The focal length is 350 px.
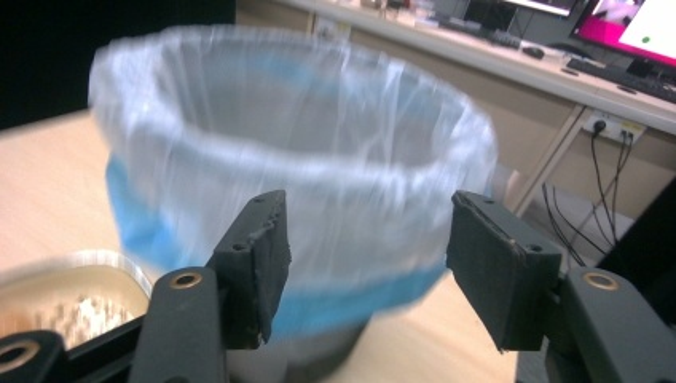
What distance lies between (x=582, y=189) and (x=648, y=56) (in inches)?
22.53

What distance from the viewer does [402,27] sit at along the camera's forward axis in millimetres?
1348

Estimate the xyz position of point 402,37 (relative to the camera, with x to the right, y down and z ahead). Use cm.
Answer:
(25.7, -60.6, 136.3)

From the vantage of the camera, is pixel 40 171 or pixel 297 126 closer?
pixel 297 126

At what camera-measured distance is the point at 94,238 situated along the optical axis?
42.7 cm

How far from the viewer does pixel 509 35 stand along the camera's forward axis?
152.6 centimetres

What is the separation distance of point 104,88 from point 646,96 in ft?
5.408

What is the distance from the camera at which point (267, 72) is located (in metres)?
0.319

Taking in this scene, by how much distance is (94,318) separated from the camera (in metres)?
0.252

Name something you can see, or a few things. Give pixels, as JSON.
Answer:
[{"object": "bag", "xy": [287, 160]}]

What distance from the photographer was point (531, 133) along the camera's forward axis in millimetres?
1342

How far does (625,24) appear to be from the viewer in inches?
52.93

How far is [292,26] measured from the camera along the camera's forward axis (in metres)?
1.594

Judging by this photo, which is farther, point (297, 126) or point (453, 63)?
point (453, 63)

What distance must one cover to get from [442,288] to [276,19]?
1544 mm

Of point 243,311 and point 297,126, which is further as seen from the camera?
point 297,126

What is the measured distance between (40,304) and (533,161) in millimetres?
1534

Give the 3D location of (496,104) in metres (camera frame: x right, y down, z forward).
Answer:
(0.622, -0.338, 1.349)
